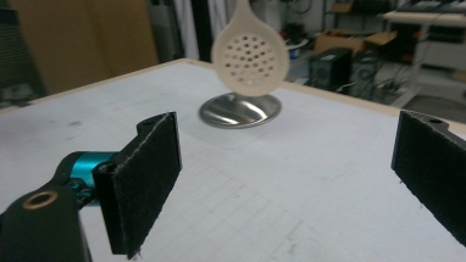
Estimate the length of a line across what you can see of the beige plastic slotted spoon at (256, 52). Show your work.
Real size ≈ 12.3 cm
Endpoints: (214, 44), (288, 59)
Size in pixels = √((288 - 214)² + (59 - 44)²) = 76 px
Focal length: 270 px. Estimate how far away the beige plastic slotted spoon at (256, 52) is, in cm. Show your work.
Distance = focal length · real size / size in pixels = 270 · 12.3 / 76 = 43.7 cm
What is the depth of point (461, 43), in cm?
173.8
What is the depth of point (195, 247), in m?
0.232
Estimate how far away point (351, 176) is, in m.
0.302
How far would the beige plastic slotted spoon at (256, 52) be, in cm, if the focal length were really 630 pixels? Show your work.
Distance = focal length · real size / size in pixels = 630 · 12.3 / 76 = 102.0 cm
